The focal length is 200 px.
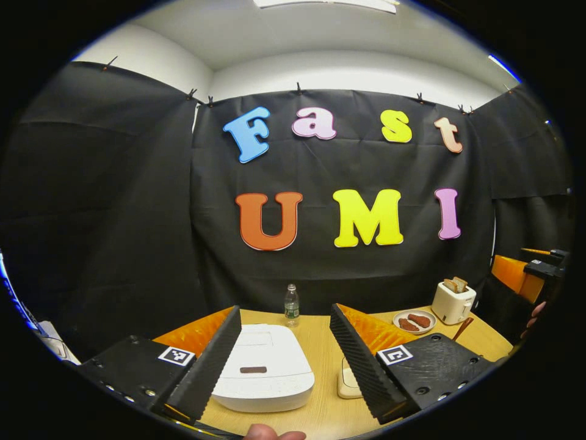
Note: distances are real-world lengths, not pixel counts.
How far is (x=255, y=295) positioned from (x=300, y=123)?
41.34 inches

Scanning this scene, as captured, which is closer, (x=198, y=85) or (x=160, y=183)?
(x=160, y=183)

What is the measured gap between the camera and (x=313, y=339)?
606 mm

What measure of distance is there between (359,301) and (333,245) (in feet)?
1.143

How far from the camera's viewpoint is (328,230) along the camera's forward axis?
2.974ft

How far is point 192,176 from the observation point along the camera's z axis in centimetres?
96.1

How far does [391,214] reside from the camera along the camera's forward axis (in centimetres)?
84.3

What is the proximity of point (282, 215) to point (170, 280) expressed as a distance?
26.64 inches

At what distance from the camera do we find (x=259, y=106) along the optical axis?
3.171ft

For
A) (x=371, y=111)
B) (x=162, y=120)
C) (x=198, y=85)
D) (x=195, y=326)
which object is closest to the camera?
(x=195, y=326)

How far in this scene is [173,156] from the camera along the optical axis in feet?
2.747

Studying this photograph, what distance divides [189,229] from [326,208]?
712mm

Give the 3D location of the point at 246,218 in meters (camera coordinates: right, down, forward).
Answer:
(-0.232, -0.009, 0.962)

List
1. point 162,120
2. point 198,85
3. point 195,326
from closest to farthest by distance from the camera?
point 195,326, point 162,120, point 198,85

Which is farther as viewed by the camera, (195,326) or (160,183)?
(160,183)

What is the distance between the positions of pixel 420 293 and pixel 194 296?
1.195 m

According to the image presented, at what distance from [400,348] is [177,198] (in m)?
1.042

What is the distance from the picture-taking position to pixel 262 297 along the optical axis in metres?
0.908

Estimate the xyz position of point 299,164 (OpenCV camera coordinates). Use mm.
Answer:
(32, -315, 932)

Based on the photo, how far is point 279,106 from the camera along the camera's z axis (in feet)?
3.126

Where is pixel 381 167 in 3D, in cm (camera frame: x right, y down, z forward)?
(43.7, -29.7, 86.2)

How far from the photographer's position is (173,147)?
2.738ft

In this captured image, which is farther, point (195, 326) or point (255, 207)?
point (255, 207)
